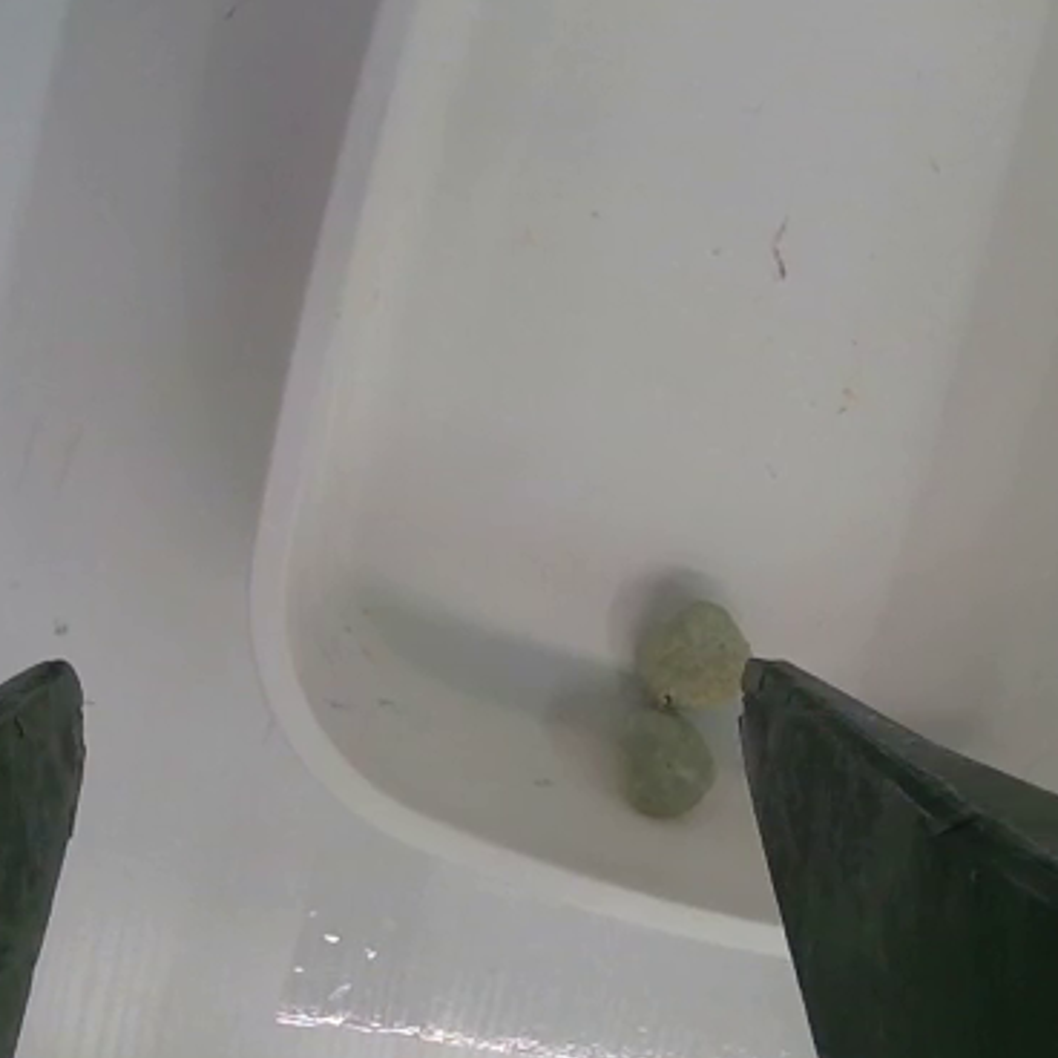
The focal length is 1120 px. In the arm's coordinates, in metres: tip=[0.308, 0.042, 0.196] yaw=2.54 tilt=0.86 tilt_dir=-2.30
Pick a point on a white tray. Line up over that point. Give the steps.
White tray: pixel (829, 248)
Going straight down, the gripper lands at: (327, 602)
Gap right in the image: about 0.155 m
Gap up in the image: about 0.106 m
Image right, in the arm's axes = (cos(yaw), sin(yaw)) = (cos(2.54), sin(2.54)) = (-0.824, 0.566)
Image up, in the arm's axes = (-sin(yaw), cos(yaw)) = (-0.566, -0.824)
Move = gap right * image right + gap up * image up = 0.155 * (-0.824, 0.566) + 0.106 * (-0.566, -0.824) = (-0.188, 0.000) m
Goal = tip + move = (0.308, 0.042) + (-0.188, 0.000) = (0.120, 0.042) m
Distance to move = sqrt((-0.188)^2 + 0.000^2) = 0.188 m
Already lined up (within 0.02 m)? 0.188 >= 0.02, so no
